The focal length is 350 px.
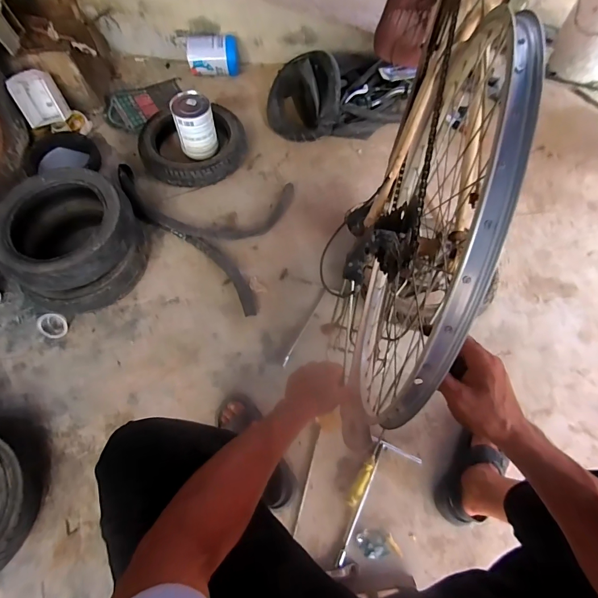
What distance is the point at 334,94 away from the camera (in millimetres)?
1238

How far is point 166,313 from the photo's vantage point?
1028 millimetres

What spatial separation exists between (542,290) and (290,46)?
52.49 inches

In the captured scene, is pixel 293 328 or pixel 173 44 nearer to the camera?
pixel 293 328

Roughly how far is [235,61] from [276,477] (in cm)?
147.6

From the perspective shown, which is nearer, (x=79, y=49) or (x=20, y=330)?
(x=20, y=330)

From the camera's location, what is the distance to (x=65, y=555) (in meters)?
0.772

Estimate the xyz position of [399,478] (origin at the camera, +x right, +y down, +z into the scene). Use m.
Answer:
(0.243, 0.437, 0.834)

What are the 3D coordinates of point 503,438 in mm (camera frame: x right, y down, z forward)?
(219, 150, 373)

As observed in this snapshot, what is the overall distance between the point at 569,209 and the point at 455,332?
1.210m

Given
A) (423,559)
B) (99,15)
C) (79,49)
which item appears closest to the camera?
(423,559)

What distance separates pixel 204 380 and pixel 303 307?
1.137ft

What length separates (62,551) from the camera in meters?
0.776

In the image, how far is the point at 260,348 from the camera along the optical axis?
0.981 meters

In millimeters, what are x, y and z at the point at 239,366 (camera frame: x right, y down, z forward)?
(-168, 189, 960)

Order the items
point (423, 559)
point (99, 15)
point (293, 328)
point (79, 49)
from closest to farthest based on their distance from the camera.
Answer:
point (423, 559) → point (293, 328) → point (79, 49) → point (99, 15)

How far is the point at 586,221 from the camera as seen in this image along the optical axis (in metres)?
1.166

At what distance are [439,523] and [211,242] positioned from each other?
96.1 cm

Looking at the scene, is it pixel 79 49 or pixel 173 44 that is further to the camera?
pixel 173 44

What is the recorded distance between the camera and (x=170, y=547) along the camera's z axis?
1.020 ft

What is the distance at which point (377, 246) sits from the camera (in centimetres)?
47.3

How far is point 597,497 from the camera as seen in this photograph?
33.7 centimetres

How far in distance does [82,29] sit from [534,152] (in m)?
1.695
